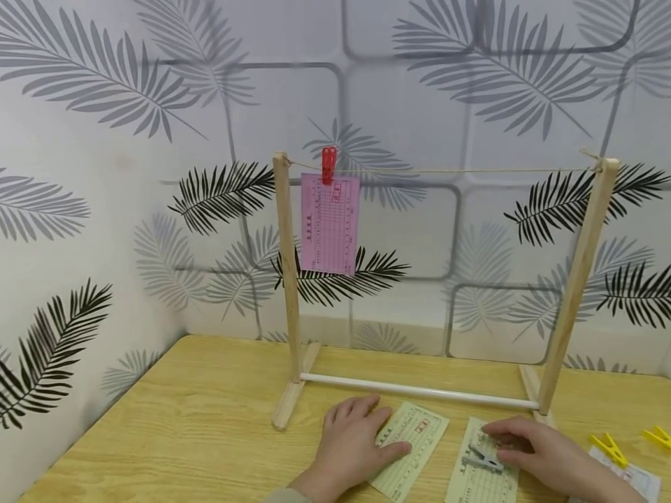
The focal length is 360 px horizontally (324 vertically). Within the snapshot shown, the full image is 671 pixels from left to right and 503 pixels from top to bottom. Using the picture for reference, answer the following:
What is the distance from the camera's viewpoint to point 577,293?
18.03 inches

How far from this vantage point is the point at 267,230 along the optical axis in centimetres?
68.9

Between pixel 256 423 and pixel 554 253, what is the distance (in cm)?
59.0

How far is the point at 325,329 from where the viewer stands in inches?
30.24

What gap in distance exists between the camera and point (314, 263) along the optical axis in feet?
1.82

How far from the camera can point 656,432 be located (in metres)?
0.52

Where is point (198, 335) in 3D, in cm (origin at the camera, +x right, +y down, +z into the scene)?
(-30.6, 21.1, 84.0)

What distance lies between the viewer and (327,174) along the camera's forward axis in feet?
1.61

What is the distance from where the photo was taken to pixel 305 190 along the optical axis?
0.52 metres

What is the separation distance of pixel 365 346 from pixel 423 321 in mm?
146

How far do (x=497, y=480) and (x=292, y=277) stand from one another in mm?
430

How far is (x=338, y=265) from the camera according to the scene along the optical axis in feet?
1.79

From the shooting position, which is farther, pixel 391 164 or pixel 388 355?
pixel 388 355

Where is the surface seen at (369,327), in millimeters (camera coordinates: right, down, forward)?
(70, 173, 732)

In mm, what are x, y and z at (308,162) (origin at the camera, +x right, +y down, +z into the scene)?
(-44, -166, 612)

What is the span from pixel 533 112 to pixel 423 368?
529mm

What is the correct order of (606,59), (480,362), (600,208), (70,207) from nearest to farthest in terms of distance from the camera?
1. (600,208)
2. (606,59)
3. (70,207)
4. (480,362)

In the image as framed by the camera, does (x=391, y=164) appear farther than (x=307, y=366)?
No

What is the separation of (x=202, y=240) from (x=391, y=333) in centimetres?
42.6

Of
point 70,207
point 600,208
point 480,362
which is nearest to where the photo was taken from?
point 600,208

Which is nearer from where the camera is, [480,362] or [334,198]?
[334,198]

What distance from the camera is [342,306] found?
72.5cm

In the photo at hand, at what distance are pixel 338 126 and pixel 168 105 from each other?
11.09 inches
